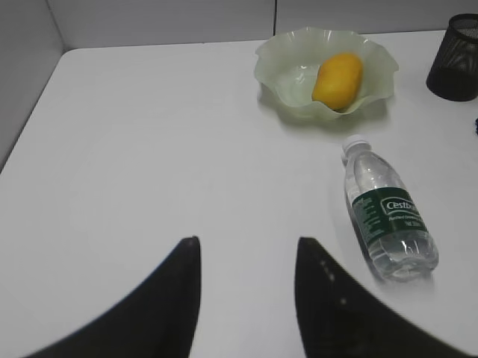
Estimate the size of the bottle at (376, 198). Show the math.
Real size: about 17.3 cm
Opposite edges: (347, 139), (415, 276)
Size in pixels = sqrt((415 - 347)^2 + (276 - 139)^2) = 153 px
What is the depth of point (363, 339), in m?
0.066
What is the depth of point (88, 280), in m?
0.371
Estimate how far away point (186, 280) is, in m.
0.095
